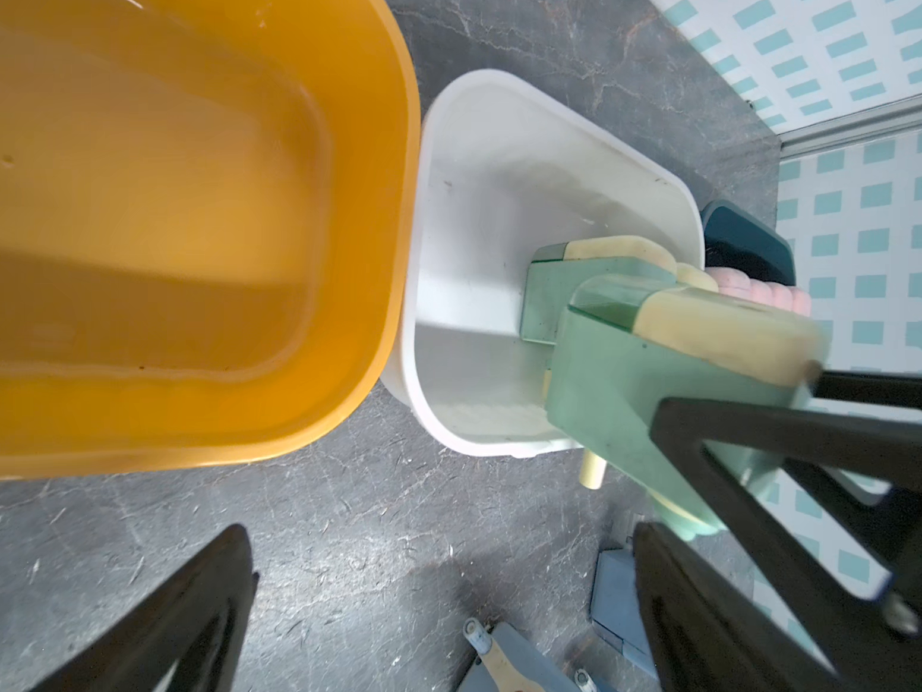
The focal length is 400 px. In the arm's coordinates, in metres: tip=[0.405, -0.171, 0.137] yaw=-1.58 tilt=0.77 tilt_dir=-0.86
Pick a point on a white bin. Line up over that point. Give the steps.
White bin: at (530, 180)
Spot straight below the gripper: (291, 438)
Offset right in the picture ≈ 0.147 m
Offset up in the picture ≈ 0.140 m
Picture right, in the arm's axes = (cos(yaw), sin(yaw)) = (cos(-1.58), sin(-1.58)) = (-0.009, -1.000)
Picture up, in the arm's axes = (-sin(yaw), cos(yaw)) = (1.000, -0.009)
Move = offset right × picture right + offset up × picture up = 0.147 × (-0.009, -1.000) + 0.140 × (1.000, -0.009) = (0.139, -0.148) m
Target = tip + move = (0.405, -0.171) + (0.139, -0.148) = (0.544, -0.319) m
Length of the move = √(0.139² + (-0.148)²) = 0.203 m
Lined up before the move (within 0.02 m)? 0.203 ≥ 0.02, so no
